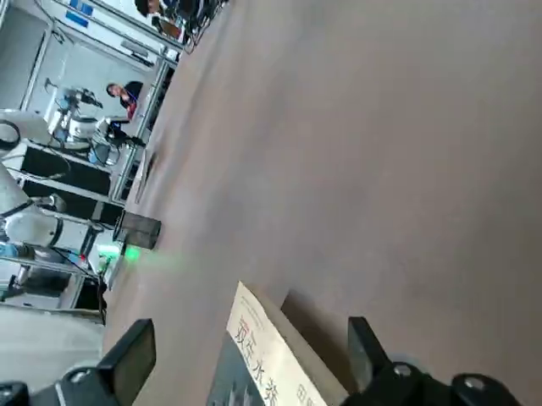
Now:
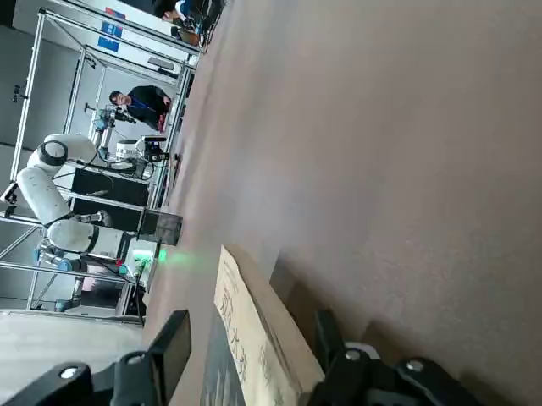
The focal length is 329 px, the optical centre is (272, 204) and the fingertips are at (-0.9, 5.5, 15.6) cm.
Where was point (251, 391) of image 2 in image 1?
out of view
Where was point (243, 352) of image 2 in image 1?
[271, 383]
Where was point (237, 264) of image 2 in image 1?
[261, 304]
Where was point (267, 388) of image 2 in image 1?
out of view
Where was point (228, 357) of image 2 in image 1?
[247, 381]
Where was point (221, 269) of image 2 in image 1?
[237, 302]
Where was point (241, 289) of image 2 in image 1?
[269, 330]
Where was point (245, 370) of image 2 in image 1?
[273, 397]
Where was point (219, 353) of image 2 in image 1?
[233, 377]
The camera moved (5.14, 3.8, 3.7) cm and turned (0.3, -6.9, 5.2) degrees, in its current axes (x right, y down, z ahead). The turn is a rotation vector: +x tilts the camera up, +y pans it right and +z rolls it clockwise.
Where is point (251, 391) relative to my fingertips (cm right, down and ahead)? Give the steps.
Same point in image 1: out of view, so can't triangulate
Estimated depth: about 14.5 cm
Right of the camera = (x - centre x) * depth / focal length = (251 - 272) * 14.5 / 329 = -0.9 cm
Down from the camera = (y - centre y) * depth / focal length = (391 - 204) * 14.5 / 329 = 8.2 cm
From the fingertips = (right, down, depth) - fingertips = (-0.9, 8.2, 14.5) - (-0.9, 5.5, 15.6) = (0.0, 2.7, -1.1) cm
Between the fingers? no
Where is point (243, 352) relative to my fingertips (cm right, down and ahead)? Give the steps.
Same point in image 1: (271, 383)
Lens distortion: small
Without the rotation = (271, 383) rotated by (-0.3, 6.9, -5.2) degrees = (327, 385)
Disparity in x = 327 - 243 = 84 px
Pixels from centre = 327 - 272 = 55 px
Depth = (focal length * move right - pixels from centre * move ahead) / disparity = (329 * 5.14 - 55 * 3.7) / 84 = (1691.06 - 203.5) / 84 = 1487.56 / 84 = 17.7 cm
Right of the camera = (x - centre x) * depth / focal length = (243 - 272) * 17.7 / 329 = -1.6 cm
Down from the camera = (y - centre y) * depth / focal length = (352 - 204) * 17.7 / 329 = 8.0 cm
From the fingertips = (right, down, depth) - fingertips = (-1.6, 8.0, 17.7) - (-0.9, 5.5, 15.6) = (-0.7, 2.5, 2.1) cm
Between the fingers? no
